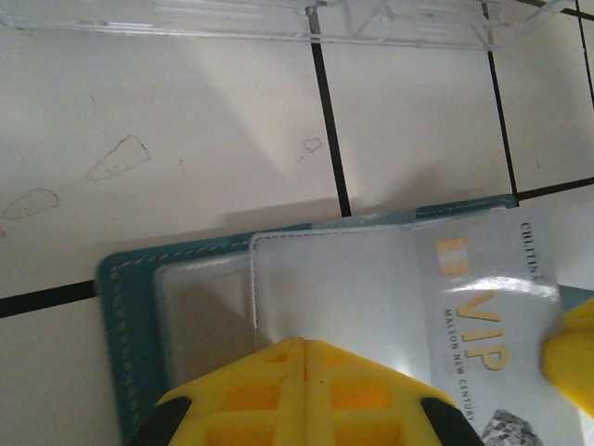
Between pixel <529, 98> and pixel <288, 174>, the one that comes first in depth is pixel <288, 174>.
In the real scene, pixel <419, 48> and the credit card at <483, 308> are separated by 4.0 inches, point to point.
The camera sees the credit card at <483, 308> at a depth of 4.6 inches.
